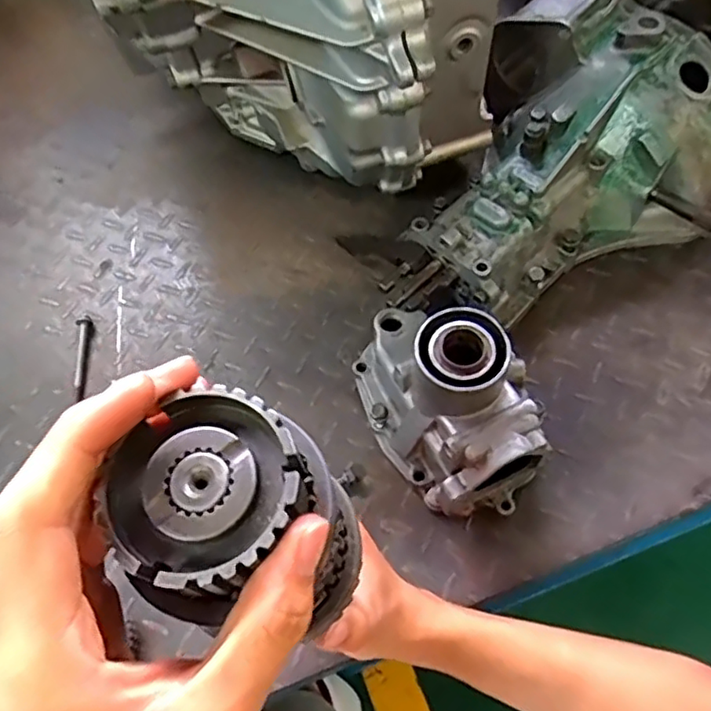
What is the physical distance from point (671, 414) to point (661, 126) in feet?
0.823

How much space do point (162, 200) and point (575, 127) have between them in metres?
0.445

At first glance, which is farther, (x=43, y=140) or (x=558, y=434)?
(x=43, y=140)

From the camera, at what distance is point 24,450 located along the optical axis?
0.565 m

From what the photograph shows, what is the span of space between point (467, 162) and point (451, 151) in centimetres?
8.6

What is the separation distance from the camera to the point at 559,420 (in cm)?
53.7

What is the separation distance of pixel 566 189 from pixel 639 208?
86 millimetres

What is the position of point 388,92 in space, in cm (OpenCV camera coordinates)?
(2.5, -19.8, 46.5)

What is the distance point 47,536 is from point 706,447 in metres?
0.519

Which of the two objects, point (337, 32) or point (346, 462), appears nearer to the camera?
point (337, 32)

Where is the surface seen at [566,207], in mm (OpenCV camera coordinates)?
(194, -136, 565)

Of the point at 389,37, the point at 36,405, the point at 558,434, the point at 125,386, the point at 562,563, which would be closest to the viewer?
the point at 125,386

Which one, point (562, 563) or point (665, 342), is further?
point (665, 342)

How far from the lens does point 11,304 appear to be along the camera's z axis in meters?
0.642

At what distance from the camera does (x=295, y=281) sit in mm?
631

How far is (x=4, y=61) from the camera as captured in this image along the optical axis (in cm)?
83.5

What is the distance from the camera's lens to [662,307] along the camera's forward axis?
0.591 metres

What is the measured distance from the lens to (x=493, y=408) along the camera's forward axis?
0.443 metres

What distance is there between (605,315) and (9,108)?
0.770 metres

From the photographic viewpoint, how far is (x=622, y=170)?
57.0cm

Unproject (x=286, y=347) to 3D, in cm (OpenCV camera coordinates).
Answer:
(-6.6, -0.8, 59.2)

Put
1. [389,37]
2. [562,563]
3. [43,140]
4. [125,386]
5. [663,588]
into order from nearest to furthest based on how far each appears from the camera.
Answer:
1. [125,386]
2. [389,37]
3. [562,563]
4. [43,140]
5. [663,588]

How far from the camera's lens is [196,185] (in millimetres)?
715
